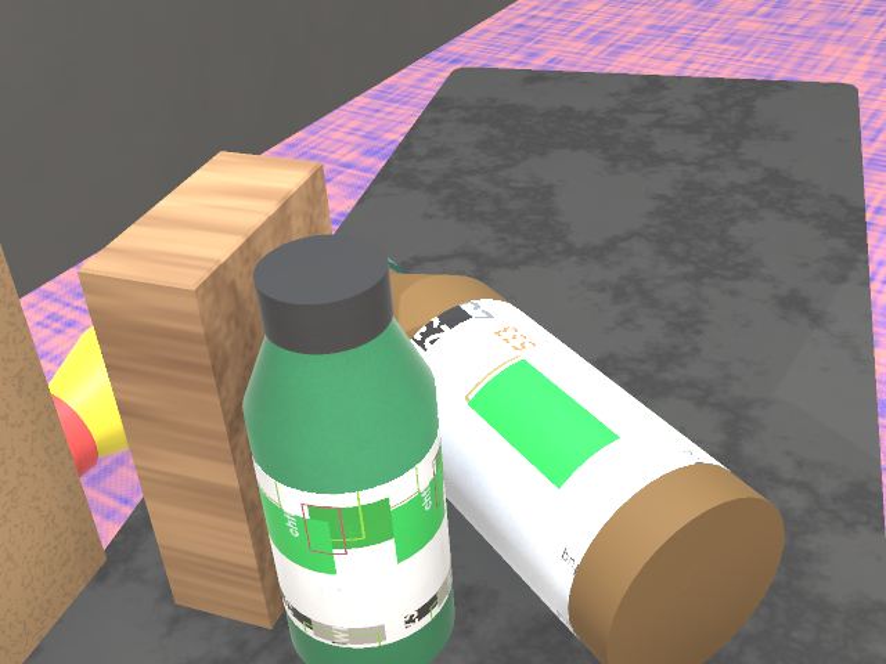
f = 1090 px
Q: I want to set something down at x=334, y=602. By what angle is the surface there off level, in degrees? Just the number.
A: 90
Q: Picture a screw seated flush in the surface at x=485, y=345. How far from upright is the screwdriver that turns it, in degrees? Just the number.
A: 9
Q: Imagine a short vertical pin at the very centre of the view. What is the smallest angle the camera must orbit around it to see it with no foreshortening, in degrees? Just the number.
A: 34
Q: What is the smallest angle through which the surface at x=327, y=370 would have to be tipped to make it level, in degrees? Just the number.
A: 66
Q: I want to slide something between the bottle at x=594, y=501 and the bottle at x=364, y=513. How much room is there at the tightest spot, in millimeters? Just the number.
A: 8
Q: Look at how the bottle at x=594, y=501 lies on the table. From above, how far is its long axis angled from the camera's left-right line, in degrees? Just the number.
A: 58
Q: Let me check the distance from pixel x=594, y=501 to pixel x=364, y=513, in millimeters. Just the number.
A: 56
